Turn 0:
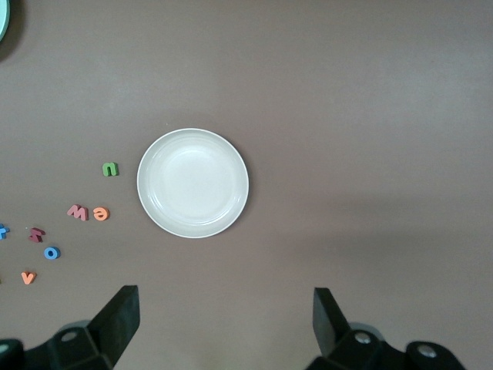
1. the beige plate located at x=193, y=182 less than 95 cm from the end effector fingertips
yes
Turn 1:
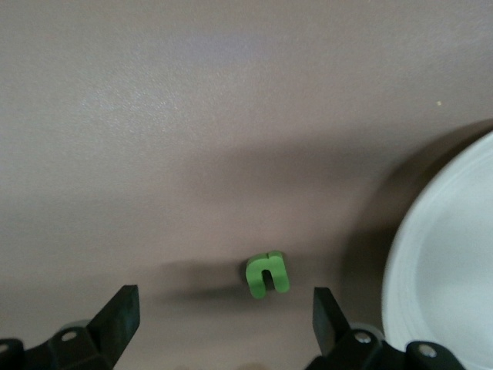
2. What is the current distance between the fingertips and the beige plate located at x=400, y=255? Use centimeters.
Distance is 9.3 cm.
